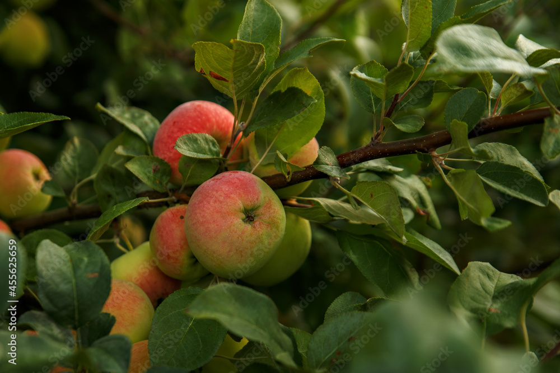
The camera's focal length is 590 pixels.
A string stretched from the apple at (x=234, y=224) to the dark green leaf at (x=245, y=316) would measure 9.5cm.
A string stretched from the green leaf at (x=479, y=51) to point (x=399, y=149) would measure 10.1cm.
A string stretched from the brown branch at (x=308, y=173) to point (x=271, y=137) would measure 4.5cm.
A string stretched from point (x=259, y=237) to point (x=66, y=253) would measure 12.3cm.
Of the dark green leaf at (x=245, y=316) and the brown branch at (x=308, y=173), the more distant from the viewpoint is the brown branch.
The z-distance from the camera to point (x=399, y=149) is 40.3cm.
